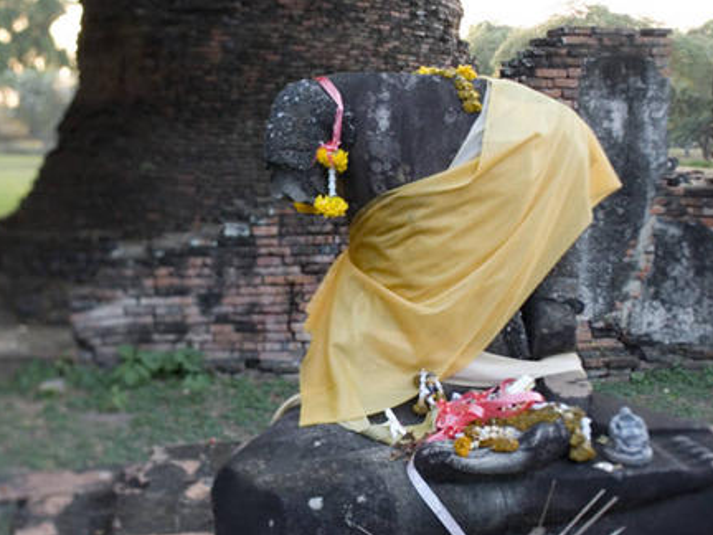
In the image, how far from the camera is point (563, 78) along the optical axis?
2883mm

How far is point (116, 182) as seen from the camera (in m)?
6.49

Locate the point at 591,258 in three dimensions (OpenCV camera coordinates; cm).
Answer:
(71, -3, 297)

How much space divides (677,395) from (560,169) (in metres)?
0.84

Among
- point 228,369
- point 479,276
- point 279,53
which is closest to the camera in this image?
point 479,276

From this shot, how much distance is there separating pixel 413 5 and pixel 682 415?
1.59m

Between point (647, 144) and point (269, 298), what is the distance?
7.81 feet

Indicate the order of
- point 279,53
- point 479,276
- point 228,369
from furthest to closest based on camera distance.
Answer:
point 228,369, point 279,53, point 479,276

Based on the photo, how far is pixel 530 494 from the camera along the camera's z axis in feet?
8.61

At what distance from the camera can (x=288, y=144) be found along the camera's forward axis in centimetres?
267

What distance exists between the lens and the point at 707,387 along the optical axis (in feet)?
9.39

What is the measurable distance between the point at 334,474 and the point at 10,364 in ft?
13.2

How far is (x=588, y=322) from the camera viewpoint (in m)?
3.01

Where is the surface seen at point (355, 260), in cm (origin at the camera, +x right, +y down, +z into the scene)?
(0, -2, 282)

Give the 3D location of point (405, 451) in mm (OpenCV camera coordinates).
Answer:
(133, 496, 2687)

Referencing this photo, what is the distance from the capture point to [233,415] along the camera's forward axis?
4.57 metres

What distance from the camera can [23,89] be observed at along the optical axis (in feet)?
43.7

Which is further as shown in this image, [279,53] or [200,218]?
[200,218]

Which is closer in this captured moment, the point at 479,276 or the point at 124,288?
the point at 479,276

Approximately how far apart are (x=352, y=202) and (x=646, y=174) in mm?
914

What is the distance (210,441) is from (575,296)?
194 centimetres

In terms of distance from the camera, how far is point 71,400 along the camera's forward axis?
5424mm
